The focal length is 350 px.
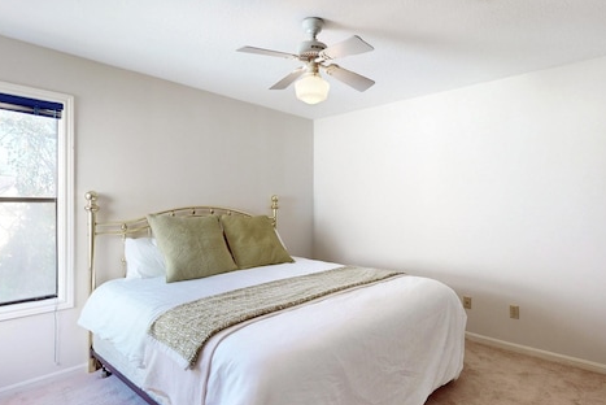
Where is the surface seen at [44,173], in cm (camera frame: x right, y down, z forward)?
(-194, -22, 270)

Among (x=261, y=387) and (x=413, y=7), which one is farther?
(x=413, y=7)

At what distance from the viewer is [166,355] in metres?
1.76

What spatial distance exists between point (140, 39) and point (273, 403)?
8.16ft

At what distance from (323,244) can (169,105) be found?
8.17 feet

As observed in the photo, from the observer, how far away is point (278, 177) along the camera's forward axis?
4369 millimetres

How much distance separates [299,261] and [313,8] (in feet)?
7.38

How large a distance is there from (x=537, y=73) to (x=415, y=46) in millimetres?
1248

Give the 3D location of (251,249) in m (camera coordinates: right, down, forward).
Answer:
(-0.48, 0.44, 3.26)

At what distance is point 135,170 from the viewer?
10.3 feet

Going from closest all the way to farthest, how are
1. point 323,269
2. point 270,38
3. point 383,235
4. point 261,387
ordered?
point 261,387 < point 270,38 < point 323,269 < point 383,235

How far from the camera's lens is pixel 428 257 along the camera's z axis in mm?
3662

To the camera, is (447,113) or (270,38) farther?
(447,113)

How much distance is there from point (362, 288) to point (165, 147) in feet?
7.35

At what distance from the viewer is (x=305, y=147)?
15.4ft

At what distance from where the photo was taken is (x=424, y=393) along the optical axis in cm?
205

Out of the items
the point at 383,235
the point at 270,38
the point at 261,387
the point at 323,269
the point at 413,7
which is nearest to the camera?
the point at 261,387

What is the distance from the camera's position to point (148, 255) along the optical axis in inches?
113

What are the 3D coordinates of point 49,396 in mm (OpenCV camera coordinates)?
(-1742, 1342, 2434)

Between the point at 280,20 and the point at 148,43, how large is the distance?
1040 millimetres

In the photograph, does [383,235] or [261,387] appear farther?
[383,235]

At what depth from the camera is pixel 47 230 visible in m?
2.70

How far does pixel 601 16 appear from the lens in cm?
213
